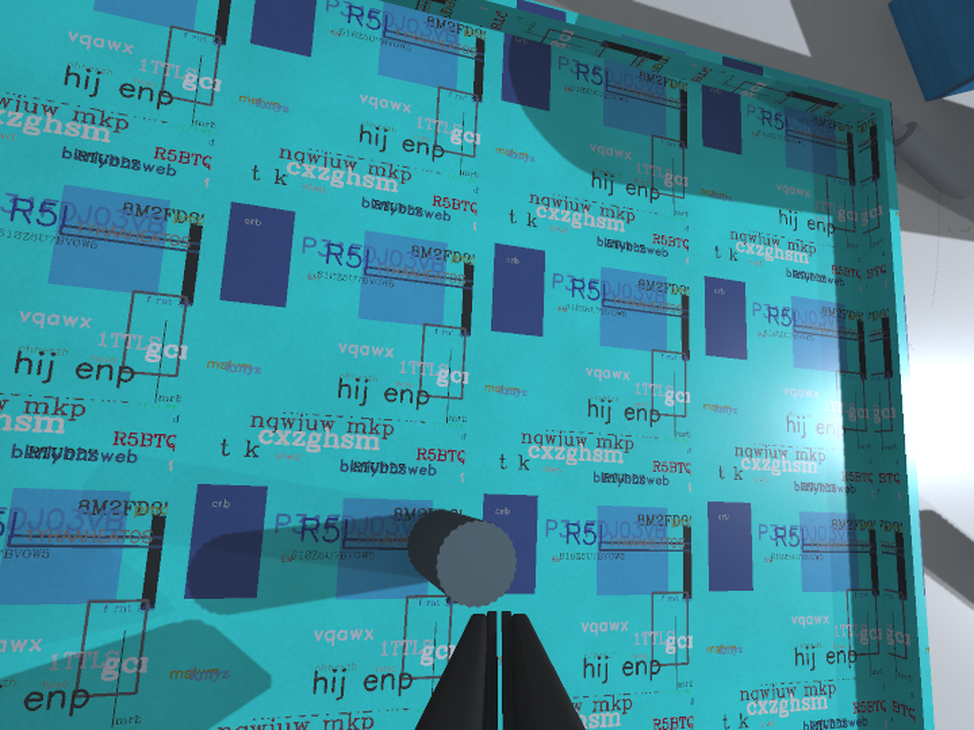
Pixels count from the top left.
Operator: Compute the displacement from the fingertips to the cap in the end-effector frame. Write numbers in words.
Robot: Seven millimetres left; fifteen millimetres up; eight millimetres forward
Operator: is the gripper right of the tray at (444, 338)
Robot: Yes
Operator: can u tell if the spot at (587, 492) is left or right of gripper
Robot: Right
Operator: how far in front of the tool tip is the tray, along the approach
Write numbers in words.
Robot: Fifty-eight millimetres
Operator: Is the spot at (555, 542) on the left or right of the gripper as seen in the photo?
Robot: Right
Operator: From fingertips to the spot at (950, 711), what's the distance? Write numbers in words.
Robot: One hundred sixty-nine millimetres
